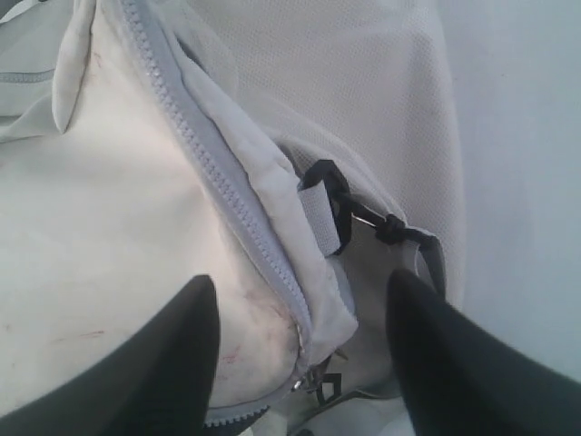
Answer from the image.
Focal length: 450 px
Checking: how far is the point at column 421, row 118 from my camera right now? Measure in millimeters. Tell me briefly. Somewhere near 281 mm.
Give the depth of the point at column 466, row 19 relative to the camera. Measure in millimeters. Answer in a sentence. It's 271 mm away.
Tell me the distance between the point at column 530, row 68 and the point at column 414, row 67. Measure in millimeters. Tell me briefly. About 64 mm, straight-line.
So how far is the point at column 466, row 19 from the point at column 421, row 118? Measure in millimeters. Answer in a sentence. That's roughly 63 mm.
What's the camera's distance to the point at column 476, row 18? Measure in millimeters. Tell me briefly. 268 mm.
Can you tell how far the point at column 81, row 401 is from the camera? Measure in millimeters. Answer in a sentence. That's 67 mm.
